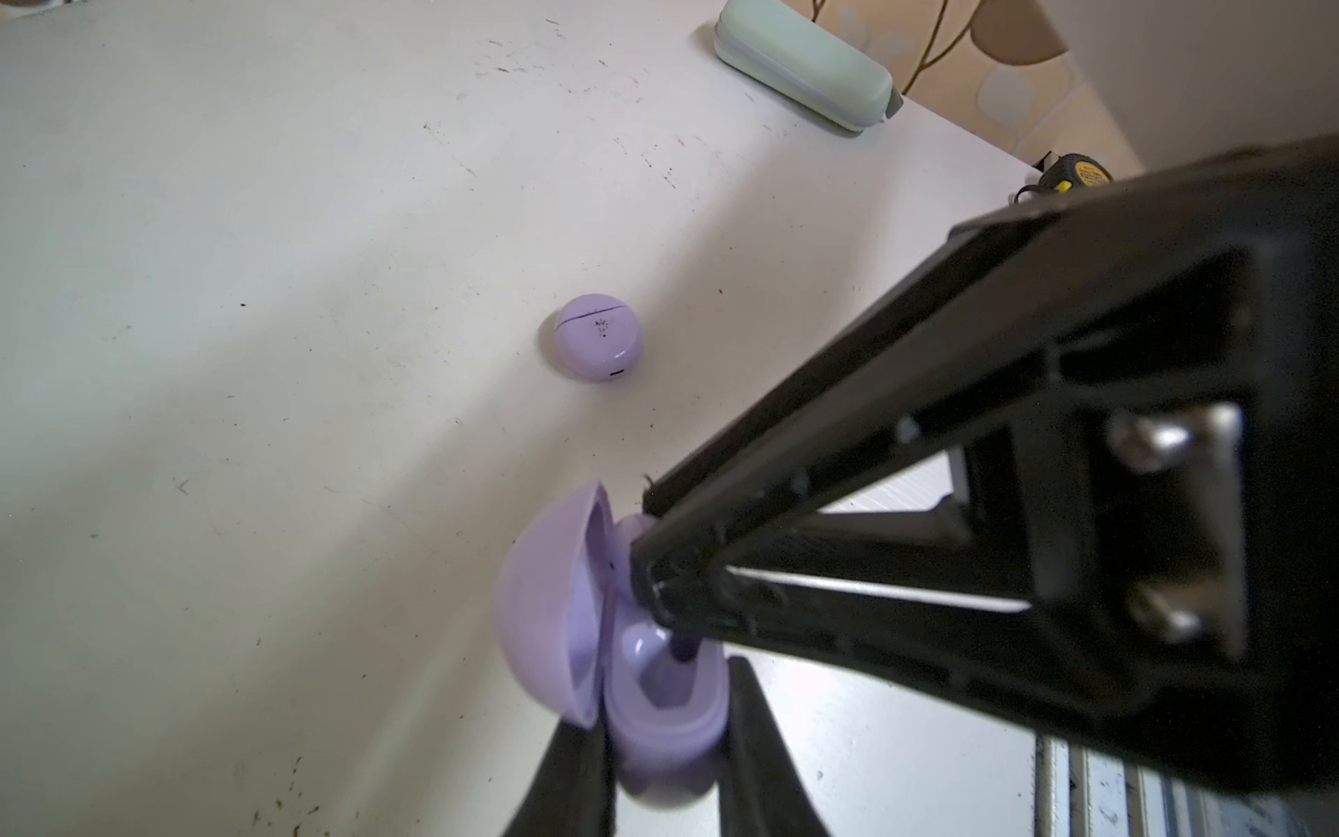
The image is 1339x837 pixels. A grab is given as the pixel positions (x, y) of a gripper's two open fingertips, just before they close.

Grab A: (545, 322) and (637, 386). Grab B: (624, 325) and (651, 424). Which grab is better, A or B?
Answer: A

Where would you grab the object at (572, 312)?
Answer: [[538, 333], [657, 357]]

